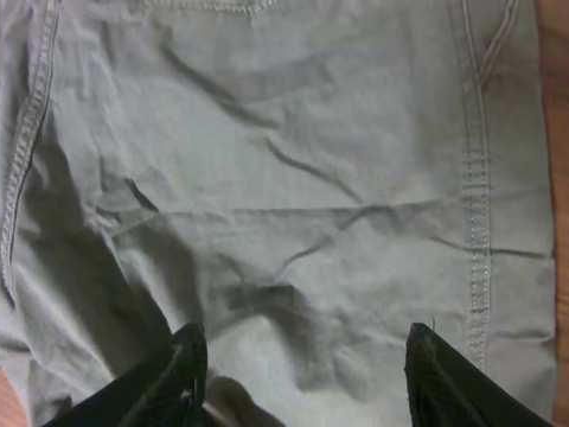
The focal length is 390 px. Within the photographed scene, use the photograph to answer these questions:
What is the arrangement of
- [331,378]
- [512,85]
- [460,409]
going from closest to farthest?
[460,409], [512,85], [331,378]

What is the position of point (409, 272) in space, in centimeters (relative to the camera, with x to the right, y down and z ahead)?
(7.9, 3.7, 23.8)

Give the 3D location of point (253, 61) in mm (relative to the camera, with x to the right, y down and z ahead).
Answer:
(-20, -98, 249)

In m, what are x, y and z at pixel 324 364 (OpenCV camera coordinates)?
(0.027, 0.100, 0.254)

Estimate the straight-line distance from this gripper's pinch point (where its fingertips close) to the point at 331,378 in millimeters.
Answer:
177

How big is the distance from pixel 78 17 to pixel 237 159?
15.0 cm

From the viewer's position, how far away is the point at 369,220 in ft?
0.790

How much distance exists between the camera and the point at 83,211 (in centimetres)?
28.0

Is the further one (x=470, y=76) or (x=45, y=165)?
(x=45, y=165)

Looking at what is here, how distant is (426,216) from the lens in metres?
0.234

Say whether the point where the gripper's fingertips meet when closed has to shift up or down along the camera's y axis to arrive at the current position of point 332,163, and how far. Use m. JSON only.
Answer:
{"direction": "up", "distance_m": 0.066}

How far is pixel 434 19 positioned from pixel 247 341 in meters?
0.237

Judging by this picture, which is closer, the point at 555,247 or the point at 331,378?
the point at 555,247

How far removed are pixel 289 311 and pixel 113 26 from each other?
0.226m

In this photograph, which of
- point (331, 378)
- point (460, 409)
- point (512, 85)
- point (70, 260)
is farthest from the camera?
point (70, 260)

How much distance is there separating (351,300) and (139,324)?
0.149 metres

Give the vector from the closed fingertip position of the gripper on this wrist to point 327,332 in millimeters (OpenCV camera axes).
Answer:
(23, 44, 157)

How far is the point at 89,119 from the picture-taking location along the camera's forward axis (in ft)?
0.900

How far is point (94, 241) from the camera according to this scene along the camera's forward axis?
28.0 cm

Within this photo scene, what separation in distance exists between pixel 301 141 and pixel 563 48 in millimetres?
163

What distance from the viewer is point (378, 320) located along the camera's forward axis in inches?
9.62

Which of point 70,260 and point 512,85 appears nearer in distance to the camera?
point 512,85

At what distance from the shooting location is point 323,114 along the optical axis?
0.794 ft

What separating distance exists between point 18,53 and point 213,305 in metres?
0.226

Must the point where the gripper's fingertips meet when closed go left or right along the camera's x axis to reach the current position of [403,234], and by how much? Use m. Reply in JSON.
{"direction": "right", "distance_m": 0.069}

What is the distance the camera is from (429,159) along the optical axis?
0.758 feet

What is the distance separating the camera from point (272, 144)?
25.0cm
